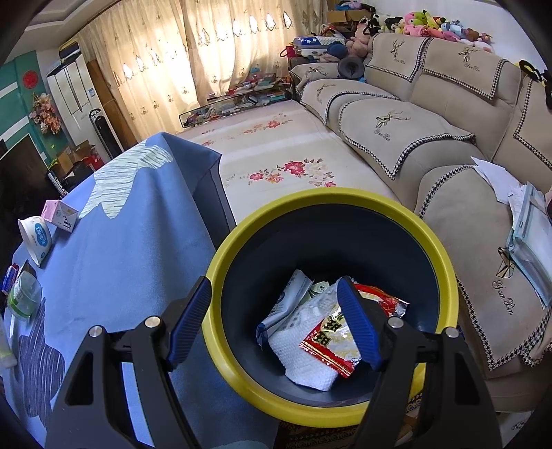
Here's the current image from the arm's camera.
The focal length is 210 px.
Query: Tell me how far into the scene the surface at column 250, row 141 sits, measured from the camera.
[1] 0.731 meters [2] 1.480 meters [3] 1.040 meters
Result: 2
Query: How far is the white paper towel @ column 293, row 355 to the pale folded packet @ column 286, row 304?
[1] 0.047 meters [2] 0.070 meters
Result: 2
Query: How far off is the yellow-rimmed trash bin @ column 442, row 254 from the surface at column 180, row 101?
[1] 2.927 meters [2] 1.514 meters [3] 0.783 meters
Result: 1
Query: What's the z-distance of the white paper towel @ column 293, row 355 from the camera?
[1] 0.220 meters [2] 0.123 meters
Result: 1
Query: How far is the pale folded packet @ column 286, row 304 from where the picture was taken?
[1] 0.135 meters [2] 0.265 meters
Result: 2
Query: Can you measure the surface at column 400, row 271 to the surface at column 250, row 141?
[1] 6.612 meters [2] 1.472 meters [3] 3.120 meters [4] 0.695 meters
Result: 2
Query: What's the camera's distance to the surface at column 133, row 140?
[1] 2.202 meters [2] 5.144 meters [3] 3.365 meters [4] 7.863 meters
Result: 1
